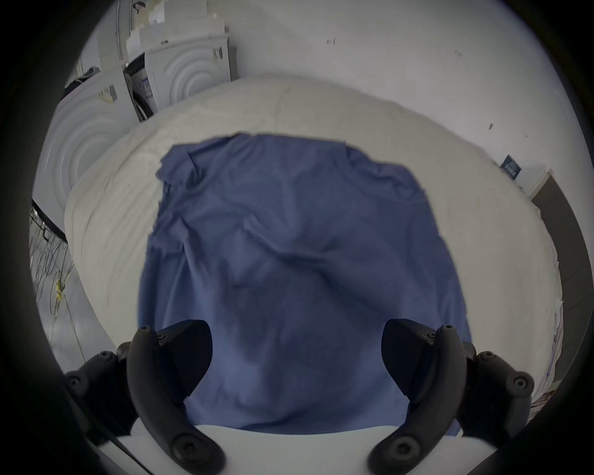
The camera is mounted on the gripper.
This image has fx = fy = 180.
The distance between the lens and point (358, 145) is 27.7 cm.
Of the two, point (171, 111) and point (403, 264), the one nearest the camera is point (403, 264).
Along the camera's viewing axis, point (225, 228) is 17.7 cm out.
